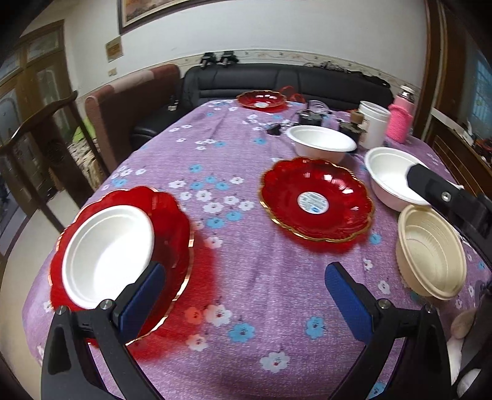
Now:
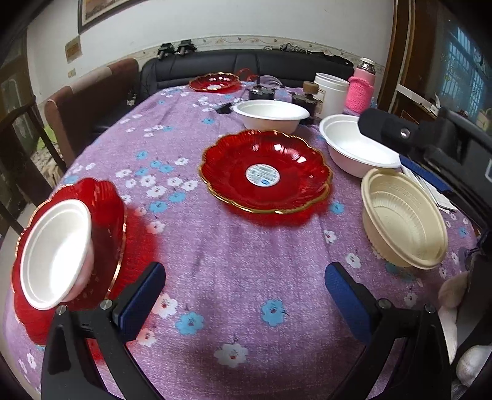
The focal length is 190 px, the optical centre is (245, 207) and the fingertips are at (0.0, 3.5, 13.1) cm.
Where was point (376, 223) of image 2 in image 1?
[407, 254]
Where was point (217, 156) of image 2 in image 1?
[274, 181]
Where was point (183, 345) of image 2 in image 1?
[233, 351]
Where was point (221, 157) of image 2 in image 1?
[277, 181]
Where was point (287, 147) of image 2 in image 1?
[335, 177]
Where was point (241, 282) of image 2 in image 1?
[291, 300]
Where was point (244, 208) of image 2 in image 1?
[297, 233]
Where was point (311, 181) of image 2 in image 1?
[356, 213]
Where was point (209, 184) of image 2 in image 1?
[268, 208]
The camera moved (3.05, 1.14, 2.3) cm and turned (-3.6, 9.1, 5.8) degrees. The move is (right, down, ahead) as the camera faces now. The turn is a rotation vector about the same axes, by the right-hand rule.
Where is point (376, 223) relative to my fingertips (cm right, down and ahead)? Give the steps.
Same point in image 1: (407, 254)
Lens distortion: too large to triangulate
Depth: about 14.8 cm
Right of the camera: about 12.5 cm
Down from the camera: about 1.5 cm
From the fingertips = (right, down, depth) - fingertips = (12.5, 1.5, 14.8) - (0.0, 3.5, 13.1) = (12.5, -2.0, 1.7) cm
Would the fingertips close on that exact spot? no
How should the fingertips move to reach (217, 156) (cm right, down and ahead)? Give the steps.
Same point in image 1: (274, 181)
Lens distortion: too large to triangulate
Depth: about 24.8 cm
Right of the camera: about -3.8 cm
Down from the camera: about -6.8 cm
From the fingertips = (right, down, depth) - fingertips = (-3.8, -6.8, 24.8) - (0.0, 3.5, 13.1) = (-3.8, -10.3, 11.7) cm
Would the fingertips close on that exact spot? no
